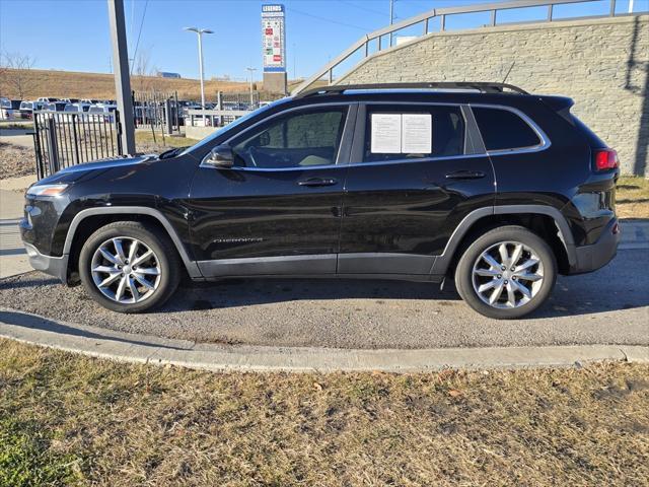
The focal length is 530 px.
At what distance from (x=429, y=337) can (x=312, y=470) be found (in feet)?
6.27

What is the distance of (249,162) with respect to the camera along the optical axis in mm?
4293

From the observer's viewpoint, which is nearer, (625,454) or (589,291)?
(625,454)

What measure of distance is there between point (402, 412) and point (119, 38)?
629 centimetres

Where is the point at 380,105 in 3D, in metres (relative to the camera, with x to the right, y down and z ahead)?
(0.46, -1.14, 4.32)

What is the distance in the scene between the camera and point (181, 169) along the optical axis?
4230 millimetres

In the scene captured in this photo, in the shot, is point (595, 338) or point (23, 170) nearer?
point (595, 338)

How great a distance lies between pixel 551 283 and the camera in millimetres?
4301

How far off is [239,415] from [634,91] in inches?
586

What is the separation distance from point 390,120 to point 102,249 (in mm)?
2581

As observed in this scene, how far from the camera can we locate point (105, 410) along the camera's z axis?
2.91 metres

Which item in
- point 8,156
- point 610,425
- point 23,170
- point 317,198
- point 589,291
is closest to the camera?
point 610,425

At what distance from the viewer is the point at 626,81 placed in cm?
1391

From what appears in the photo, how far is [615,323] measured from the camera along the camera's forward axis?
4.42 metres

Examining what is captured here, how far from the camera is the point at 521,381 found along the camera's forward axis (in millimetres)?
3295

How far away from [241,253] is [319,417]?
1.79m

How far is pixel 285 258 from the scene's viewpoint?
430cm

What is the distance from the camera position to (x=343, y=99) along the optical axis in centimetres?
433

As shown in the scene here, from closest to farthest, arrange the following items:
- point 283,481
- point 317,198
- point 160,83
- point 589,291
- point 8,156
point 283,481
point 317,198
point 589,291
point 8,156
point 160,83

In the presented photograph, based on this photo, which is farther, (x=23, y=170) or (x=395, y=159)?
(x=23, y=170)

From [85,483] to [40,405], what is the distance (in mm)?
827

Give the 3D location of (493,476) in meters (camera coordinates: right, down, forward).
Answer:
(0.77, 1.07, 2.41)

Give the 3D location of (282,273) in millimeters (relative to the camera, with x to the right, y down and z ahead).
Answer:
(-349, 248, 4355)
